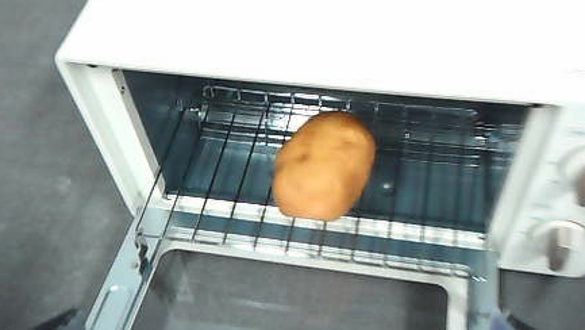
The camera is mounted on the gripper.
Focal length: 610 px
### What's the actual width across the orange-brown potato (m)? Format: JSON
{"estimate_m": 0.065}

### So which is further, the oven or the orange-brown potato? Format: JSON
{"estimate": "oven"}

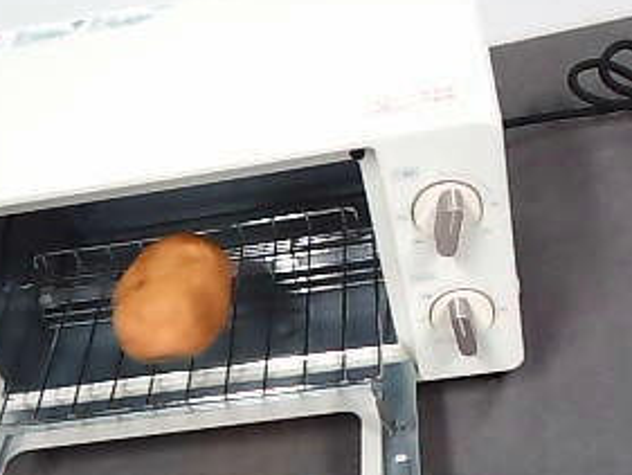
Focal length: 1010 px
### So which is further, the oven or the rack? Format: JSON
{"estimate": "rack"}

